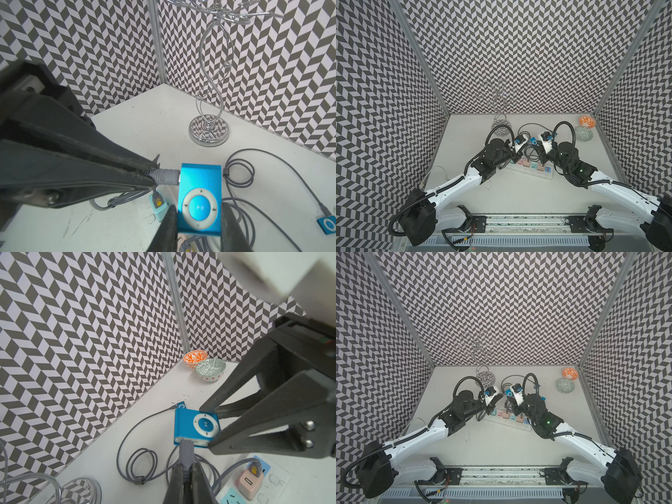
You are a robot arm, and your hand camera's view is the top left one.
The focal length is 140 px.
How far are the plug near (165, 176) and the point at (293, 153) from each other, in inches? No need to be exact. Answer in JSON. -> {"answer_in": 20}
What's the distance between the point at (138, 80) and the point at (92, 64), in inches? No need to be exact. Answer in JSON. -> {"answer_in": 8}
Estimate the camera's range to the point at (138, 80). I need it in inches. No need to be exact. Answer in JSON. -> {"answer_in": 30}
